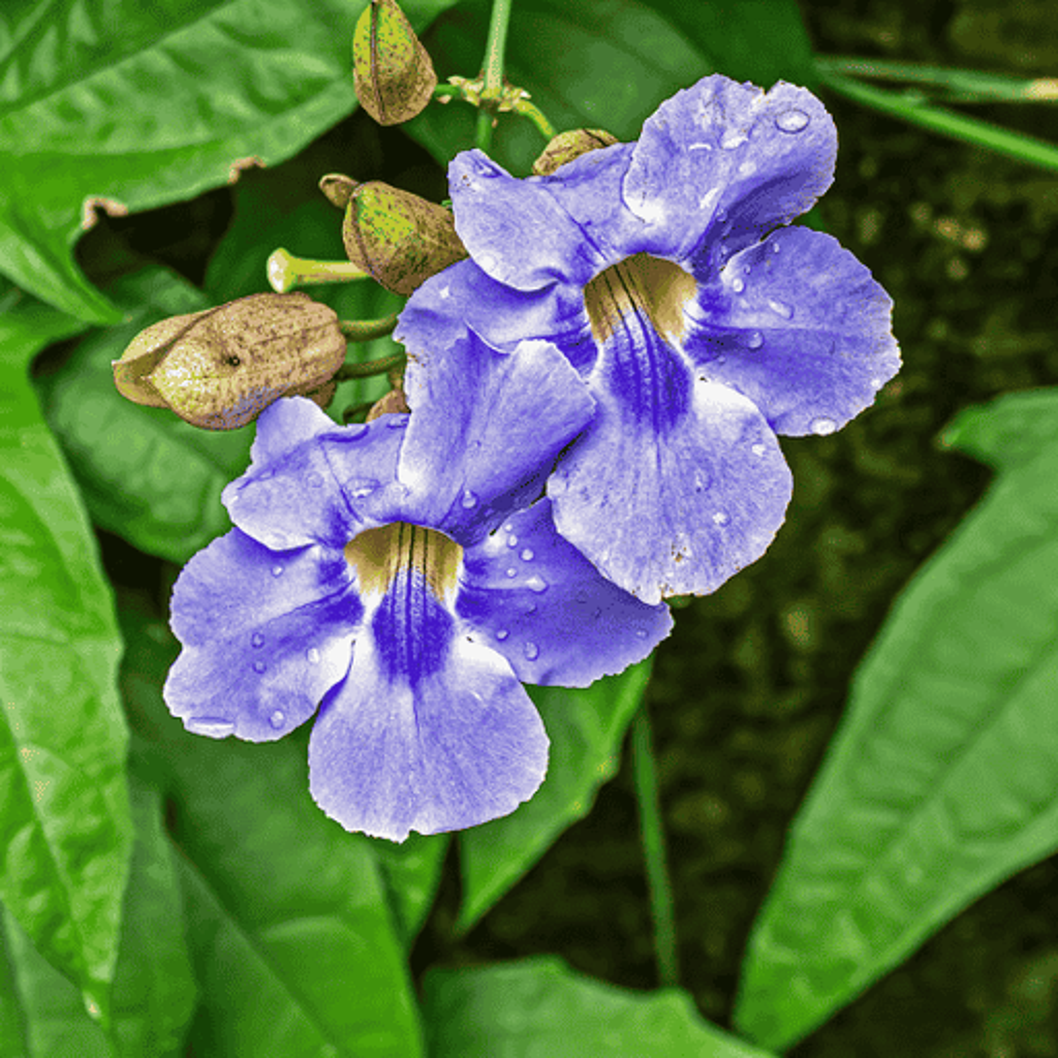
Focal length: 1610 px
### distance the thunbergia laurifolia flower at (674, 323) and the dried seed pod at (234, 358)
[A] 4 centimeters [B] 3 centimeters [C] 6 centimeters [D] 9 centimeters
[C] 6 centimeters

### Estimate the distance between the camera and the point at (424, 716).
[A] 22 centimeters [B] 47 centimeters
[A] 22 centimeters

### Less than 50 centimeters from the camera: is that where the dried seed pod at (234, 358) is?
[A] No [B] Yes
[B] Yes

### Compared to the thunbergia laurifolia flower at (674, 323), how much farther from the lens is the shaded leaf at (558, 792)?
[A] 2 centimeters [B] 3 centimeters [C] 7 centimeters
[C] 7 centimeters

### how far away is the shaded leaf at (558, 792) from the point at (928, 52)
[A] 9 centimeters [B] 4 centimeters [C] 2 centimeters [D] 17 centimeters
[D] 17 centimeters

### camera to the point at (664, 226) distance pls
[A] 45 centimeters [B] 10 centimeters [C] 21 centimeters
[C] 21 centimeters

### Depth comparison between the point at (178, 5) and the point at (928, 52): which is farther?
[A] the point at (928, 52) [B] the point at (178, 5)
[A] the point at (928, 52)

### Report the point-to-point distance between the point at (424, 716) and the point at (664, 226).
[A] 5 centimeters [B] 3 centimeters [C] 7 centimeters [D] 11 centimeters
[C] 7 centimeters

